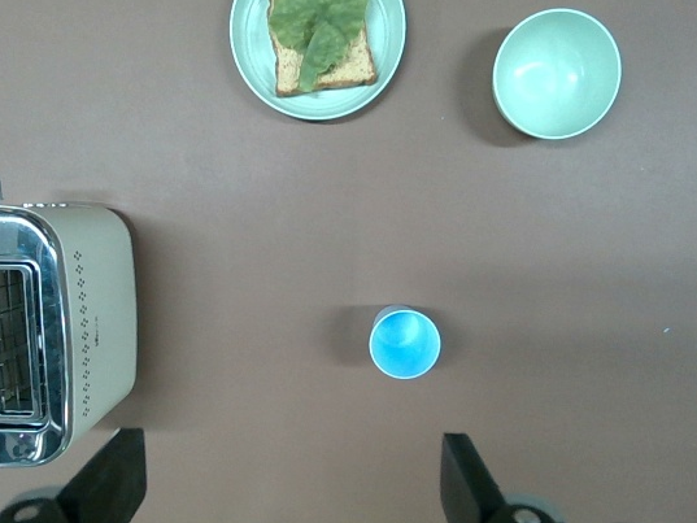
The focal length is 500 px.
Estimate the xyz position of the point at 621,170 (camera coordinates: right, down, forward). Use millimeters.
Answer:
(325, -108, 614)

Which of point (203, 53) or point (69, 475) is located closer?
point (203, 53)

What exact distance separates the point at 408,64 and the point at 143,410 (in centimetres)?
54.4

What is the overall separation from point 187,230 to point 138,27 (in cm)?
24.5

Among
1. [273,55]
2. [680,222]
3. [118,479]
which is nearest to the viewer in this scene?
[118,479]

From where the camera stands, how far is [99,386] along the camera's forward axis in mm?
515

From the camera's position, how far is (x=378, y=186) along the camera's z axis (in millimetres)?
611

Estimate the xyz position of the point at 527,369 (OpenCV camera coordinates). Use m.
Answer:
(0.225, 0.136, 0.640)

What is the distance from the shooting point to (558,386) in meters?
0.643

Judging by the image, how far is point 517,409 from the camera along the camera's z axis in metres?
0.646

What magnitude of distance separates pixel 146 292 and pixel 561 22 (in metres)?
0.574

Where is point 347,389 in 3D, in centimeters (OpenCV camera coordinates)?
(-0.2, 16.4, 63.9)

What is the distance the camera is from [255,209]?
24.09 inches

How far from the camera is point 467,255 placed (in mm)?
622

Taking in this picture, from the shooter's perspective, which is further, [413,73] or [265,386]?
[265,386]

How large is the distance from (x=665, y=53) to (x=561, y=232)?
23.4 centimetres

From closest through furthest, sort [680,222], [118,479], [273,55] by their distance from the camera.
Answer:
1. [118,479]
2. [273,55]
3. [680,222]

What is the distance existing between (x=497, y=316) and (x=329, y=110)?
1.059 feet

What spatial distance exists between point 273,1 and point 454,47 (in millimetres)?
215

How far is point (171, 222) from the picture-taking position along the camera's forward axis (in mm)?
612

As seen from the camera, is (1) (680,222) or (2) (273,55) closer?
(2) (273,55)

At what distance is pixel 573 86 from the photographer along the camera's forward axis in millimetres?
586

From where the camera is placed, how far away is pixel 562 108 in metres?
0.590
